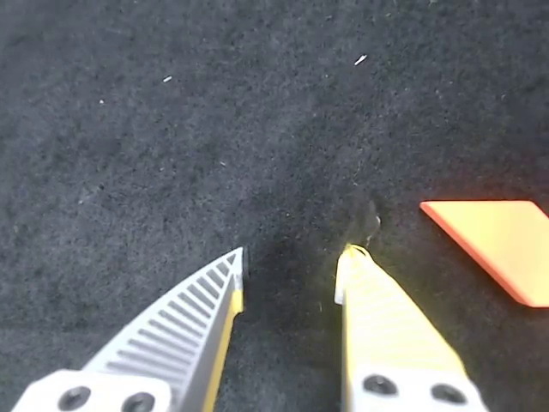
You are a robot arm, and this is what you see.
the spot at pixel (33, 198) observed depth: 13.6 cm.
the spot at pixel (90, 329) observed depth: 13.7 cm.
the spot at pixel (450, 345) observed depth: 13.5 cm.
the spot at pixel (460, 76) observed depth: 13.3 cm.
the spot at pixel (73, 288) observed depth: 13.7 cm.
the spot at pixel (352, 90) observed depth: 13.3 cm.
